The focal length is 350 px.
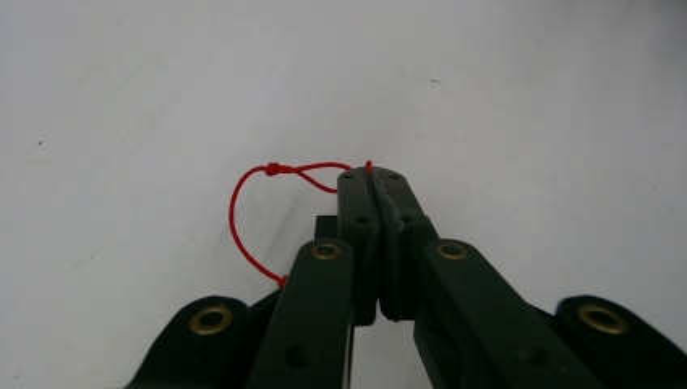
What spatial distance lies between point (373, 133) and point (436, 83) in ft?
0.14

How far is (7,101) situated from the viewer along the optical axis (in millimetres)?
185

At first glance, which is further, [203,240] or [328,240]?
[203,240]

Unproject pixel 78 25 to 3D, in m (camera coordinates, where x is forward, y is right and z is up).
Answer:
(0.208, -0.158, 0.101)

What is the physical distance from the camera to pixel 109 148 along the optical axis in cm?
16.7

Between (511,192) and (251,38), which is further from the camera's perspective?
(251,38)

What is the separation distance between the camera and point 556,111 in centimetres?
16.1

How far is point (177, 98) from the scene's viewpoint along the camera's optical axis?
17.8 cm

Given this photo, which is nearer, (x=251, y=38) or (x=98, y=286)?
(x=98, y=286)

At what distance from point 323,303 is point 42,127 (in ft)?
0.64

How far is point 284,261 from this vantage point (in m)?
0.14

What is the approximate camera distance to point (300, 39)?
0.625ft

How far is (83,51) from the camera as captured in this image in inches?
7.78

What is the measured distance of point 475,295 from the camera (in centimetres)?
6.1

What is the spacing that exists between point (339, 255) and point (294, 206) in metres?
0.08

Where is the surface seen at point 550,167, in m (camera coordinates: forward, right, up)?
(0.149, 0.088, 0.012)

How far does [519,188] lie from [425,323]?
0.307 ft

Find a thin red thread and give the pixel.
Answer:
(234, 206)
